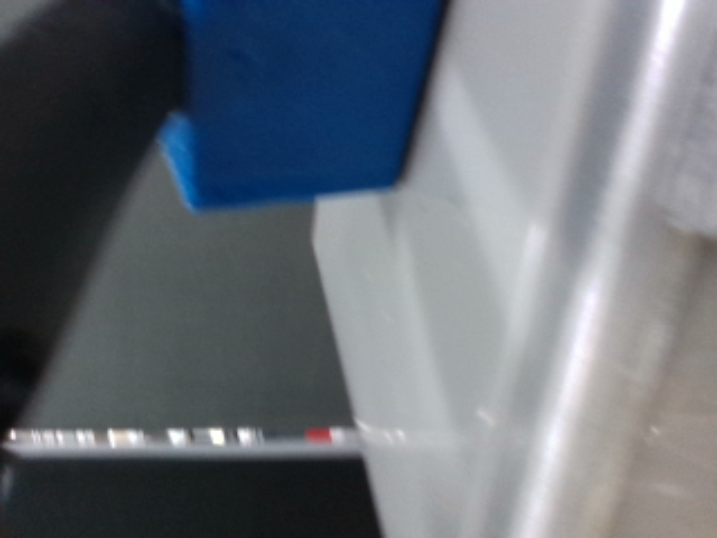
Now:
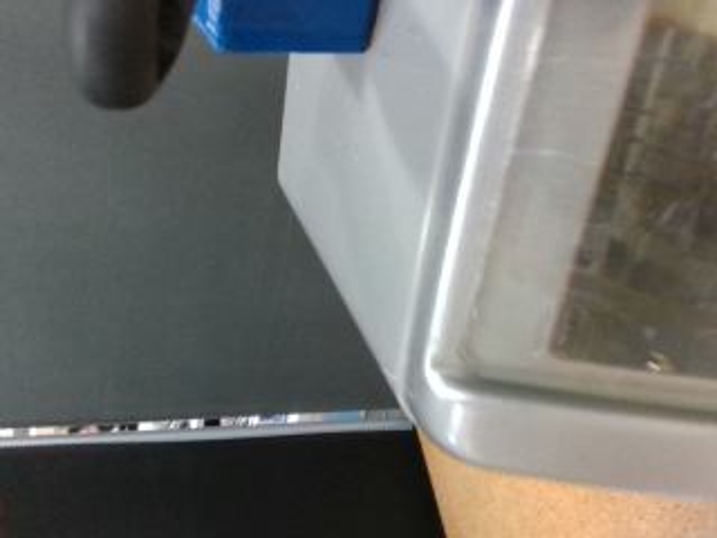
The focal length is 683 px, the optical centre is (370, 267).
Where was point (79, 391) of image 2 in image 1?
[123, 401]
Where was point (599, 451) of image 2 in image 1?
out of view
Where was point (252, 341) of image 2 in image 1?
[299, 360]
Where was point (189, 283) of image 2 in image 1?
[235, 301]
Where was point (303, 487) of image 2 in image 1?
[347, 512]
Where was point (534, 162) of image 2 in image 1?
[645, 511]
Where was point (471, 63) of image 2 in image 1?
[545, 339]
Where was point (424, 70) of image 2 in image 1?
[473, 286]
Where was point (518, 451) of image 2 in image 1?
out of view
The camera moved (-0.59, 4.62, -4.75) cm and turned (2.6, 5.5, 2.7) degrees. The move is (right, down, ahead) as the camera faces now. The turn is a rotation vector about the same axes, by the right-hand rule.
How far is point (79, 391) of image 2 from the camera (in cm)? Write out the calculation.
Same point in image 1: (123, 401)
Lens distortion: small
With the camera's turn undone = (123, 401) rotated by (-2.6, -5.5, -2.7) degrees = (51, 453)
Disparity in y = 453 - 391 = 62 px
Pixels from centre = 453 - 267 = 186 px
Depth = (focal length × move down - pixels from centre × move ahead) / disparity = (683 × 4.62 - 186 × (-4.75)) / 62 = (3155.46 - (-883.5)) / 62 = 4038.96 / 62 = 65.1 cm
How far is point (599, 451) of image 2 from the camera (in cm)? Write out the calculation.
Same point in image 1: out of view, so can't triangulate
Depth by eye ≈ 13.8 cm
